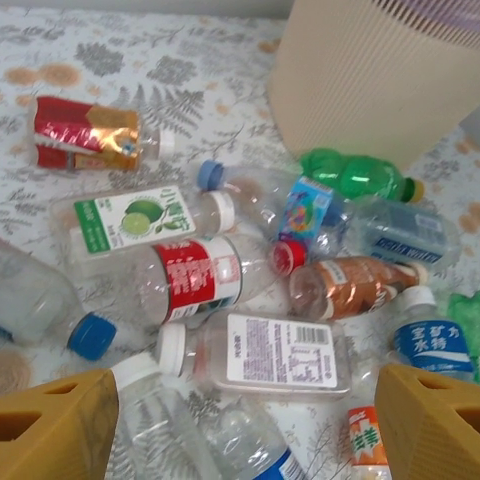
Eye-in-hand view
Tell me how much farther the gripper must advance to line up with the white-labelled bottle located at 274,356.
6.8 inches.
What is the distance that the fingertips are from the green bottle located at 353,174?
15.2 inches.
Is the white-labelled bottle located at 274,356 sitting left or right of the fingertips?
Right.
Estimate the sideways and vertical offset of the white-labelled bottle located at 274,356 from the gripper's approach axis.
Right by 1.0 inches / down by 5.7 inches.
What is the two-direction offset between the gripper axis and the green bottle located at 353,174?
Right by 4.8 inches / down by 2.0 inches.
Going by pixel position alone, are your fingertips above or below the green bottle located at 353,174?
Below.
